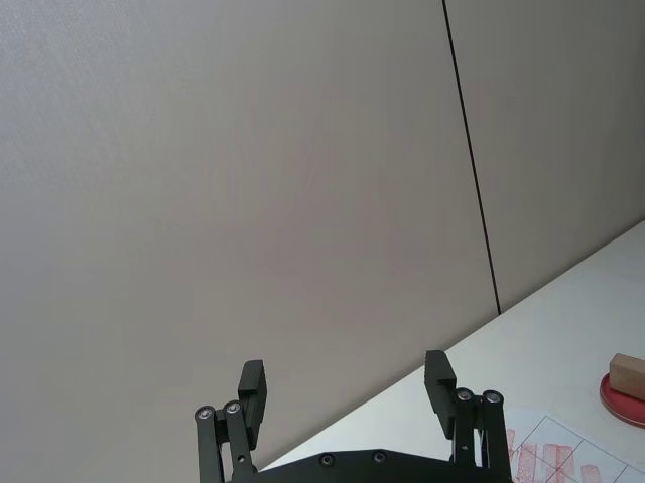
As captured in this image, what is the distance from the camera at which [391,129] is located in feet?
1.360

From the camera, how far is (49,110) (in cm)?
28.6

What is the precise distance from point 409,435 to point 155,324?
9.93 inches

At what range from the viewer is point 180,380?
0.353m

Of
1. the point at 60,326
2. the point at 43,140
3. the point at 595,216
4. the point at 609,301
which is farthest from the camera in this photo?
the point at 595,216

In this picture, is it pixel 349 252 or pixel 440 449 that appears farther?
pixel 349 252

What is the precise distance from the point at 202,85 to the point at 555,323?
46.3 cm

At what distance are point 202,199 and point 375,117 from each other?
7.55 inches

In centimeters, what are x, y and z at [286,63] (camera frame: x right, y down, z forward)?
(-3.4, -15.5, 35.8)

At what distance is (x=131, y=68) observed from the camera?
1.000 feet

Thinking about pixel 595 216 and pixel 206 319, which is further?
pixel 595 216

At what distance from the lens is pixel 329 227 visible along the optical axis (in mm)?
398

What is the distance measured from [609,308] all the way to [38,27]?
2.051 feet

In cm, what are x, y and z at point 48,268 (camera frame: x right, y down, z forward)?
(-20.9, 2.5, 29.8)

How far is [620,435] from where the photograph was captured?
1.063ft

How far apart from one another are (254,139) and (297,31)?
10.7 cm

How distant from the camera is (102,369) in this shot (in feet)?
1.065

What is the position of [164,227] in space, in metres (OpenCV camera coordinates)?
(-0.133, -0.006, 0.331)

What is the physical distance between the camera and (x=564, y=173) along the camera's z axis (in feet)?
1.789

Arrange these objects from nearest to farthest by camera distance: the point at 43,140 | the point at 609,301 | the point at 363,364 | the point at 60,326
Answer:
the point at 43,140 → the point at 60,326 → the point at 363,364 → the point at 609,301

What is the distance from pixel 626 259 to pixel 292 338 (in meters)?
0.494

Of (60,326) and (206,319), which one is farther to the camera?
(206,319)

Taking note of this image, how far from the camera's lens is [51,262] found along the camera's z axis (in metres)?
0.299
